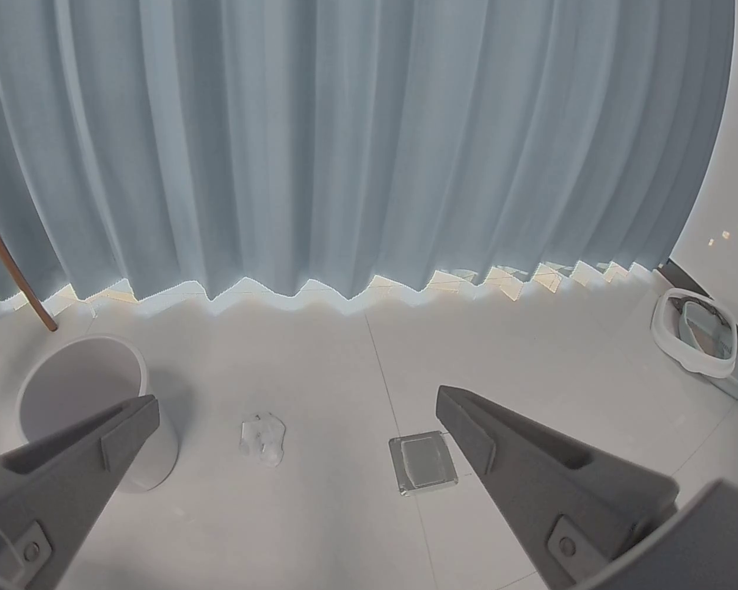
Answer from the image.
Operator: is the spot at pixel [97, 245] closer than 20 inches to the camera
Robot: No
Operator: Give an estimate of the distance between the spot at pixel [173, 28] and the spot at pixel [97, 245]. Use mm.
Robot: Approximately 630 millimeters
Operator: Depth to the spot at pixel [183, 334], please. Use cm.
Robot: Approximately 70.9 centimeters
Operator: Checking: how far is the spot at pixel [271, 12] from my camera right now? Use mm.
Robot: Approximately 378 millimeters
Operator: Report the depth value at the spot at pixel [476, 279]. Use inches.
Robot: Approximately 37.7 inches
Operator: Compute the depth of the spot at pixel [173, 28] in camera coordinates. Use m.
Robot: Approximately 0.333 meters
